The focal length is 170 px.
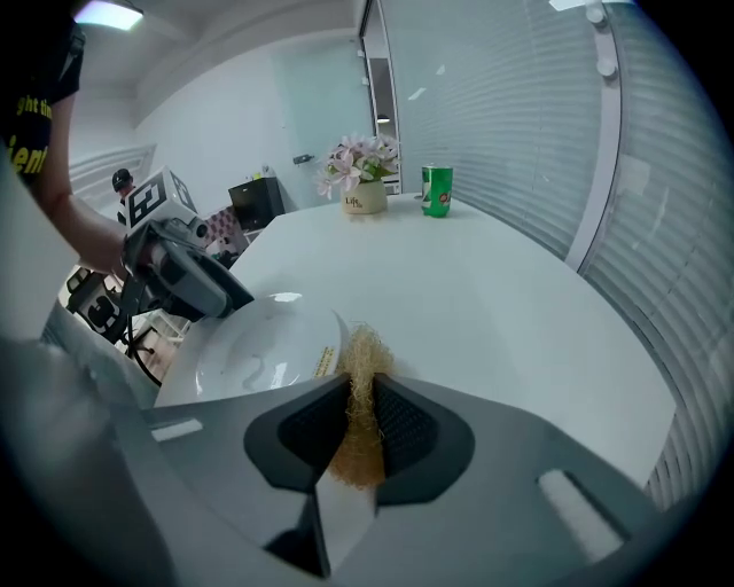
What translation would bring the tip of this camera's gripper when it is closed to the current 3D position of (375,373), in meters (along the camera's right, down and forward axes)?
(0.013, -0.001, -0.008)

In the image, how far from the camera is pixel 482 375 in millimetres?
114

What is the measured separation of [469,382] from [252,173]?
7.926ft

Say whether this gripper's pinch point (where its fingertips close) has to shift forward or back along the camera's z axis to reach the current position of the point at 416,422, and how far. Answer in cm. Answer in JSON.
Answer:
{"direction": "back", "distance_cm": 4.4}

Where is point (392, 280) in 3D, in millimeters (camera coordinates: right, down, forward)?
(34, -10, 214)

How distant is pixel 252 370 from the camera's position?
13.5 cm

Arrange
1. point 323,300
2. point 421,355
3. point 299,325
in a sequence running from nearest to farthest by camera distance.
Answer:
point 421,355
point 299,325
point 323,300

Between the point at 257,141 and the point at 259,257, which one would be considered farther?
the point at 257,141

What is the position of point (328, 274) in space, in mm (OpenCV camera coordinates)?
(-52, -19, 239)

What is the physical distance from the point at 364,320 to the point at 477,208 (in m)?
0.548

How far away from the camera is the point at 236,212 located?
1539mm

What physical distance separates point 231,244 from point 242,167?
42.46 inches

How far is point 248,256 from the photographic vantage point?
33.1cm

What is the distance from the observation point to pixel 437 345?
5.54 inches

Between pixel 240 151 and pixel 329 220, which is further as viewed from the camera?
pixel 240 151

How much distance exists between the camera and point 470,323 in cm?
15.2

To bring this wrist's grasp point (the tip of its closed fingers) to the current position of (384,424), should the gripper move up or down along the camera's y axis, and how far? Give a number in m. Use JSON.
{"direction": "down", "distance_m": 0.024}

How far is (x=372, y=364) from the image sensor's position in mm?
101

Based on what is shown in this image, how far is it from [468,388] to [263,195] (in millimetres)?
2044

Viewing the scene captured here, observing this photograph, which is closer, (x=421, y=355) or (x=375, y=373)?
(x=375, y=373)

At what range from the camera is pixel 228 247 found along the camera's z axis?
2.069 meters

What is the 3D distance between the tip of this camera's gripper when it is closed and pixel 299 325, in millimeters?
92

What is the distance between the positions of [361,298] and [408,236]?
17.1 cm

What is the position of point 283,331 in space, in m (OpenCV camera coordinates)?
(-0.085, 0.046, 0.168)

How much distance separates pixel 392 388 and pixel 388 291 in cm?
12.7

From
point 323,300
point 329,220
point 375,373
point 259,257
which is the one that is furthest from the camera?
point 329,220

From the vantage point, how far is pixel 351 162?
307 millimetres
